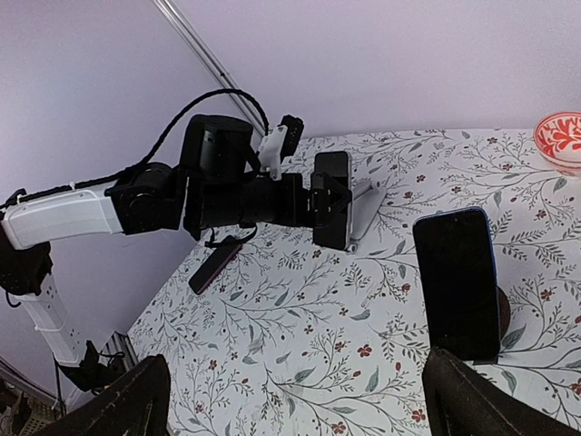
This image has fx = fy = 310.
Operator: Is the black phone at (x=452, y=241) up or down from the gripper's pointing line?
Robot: down
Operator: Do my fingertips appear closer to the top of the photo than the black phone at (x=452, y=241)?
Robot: no
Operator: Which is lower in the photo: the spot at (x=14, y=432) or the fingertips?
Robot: the spot at (x=14, y=432)
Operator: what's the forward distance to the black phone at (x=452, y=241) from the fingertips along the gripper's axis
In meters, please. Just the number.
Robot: 0.148
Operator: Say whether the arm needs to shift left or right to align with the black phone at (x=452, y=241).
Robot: right
